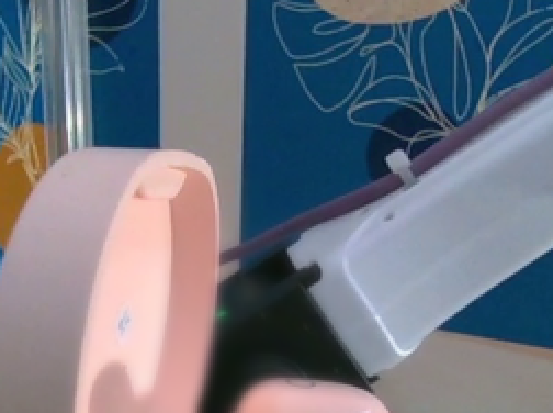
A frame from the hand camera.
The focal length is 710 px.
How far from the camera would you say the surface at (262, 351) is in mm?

265 millimeters

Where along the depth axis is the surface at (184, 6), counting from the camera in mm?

837 millimeters

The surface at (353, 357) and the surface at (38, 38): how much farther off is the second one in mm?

608 millimeters

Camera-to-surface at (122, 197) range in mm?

76 millimeters

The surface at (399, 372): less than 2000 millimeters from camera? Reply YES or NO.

YES

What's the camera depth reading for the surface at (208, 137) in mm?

850 millimeters

